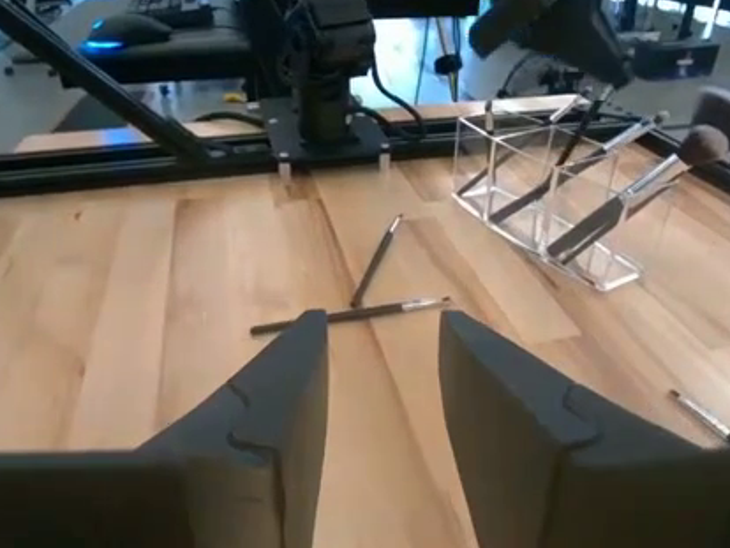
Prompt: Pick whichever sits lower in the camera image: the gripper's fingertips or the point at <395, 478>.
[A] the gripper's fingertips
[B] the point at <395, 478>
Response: B

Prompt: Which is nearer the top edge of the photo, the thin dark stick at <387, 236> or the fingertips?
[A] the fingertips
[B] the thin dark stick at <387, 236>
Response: B

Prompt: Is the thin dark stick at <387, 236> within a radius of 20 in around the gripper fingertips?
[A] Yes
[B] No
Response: A

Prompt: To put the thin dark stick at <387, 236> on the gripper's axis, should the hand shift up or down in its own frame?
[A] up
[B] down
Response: B

